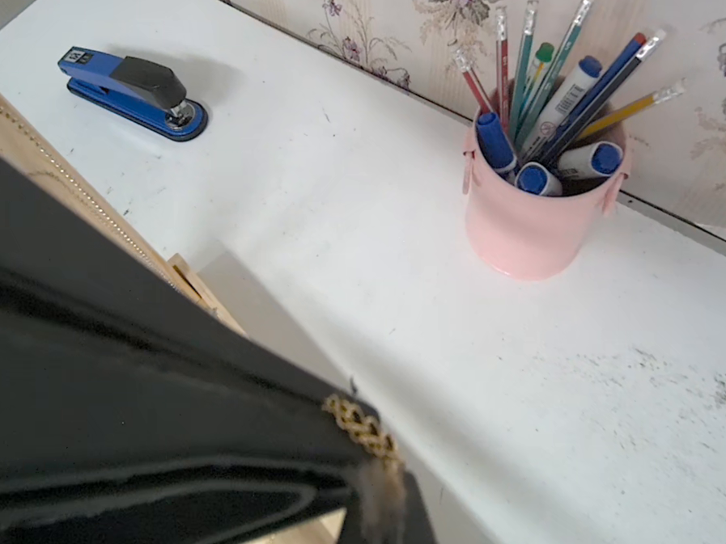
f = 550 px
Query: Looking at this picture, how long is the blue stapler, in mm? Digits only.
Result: 149
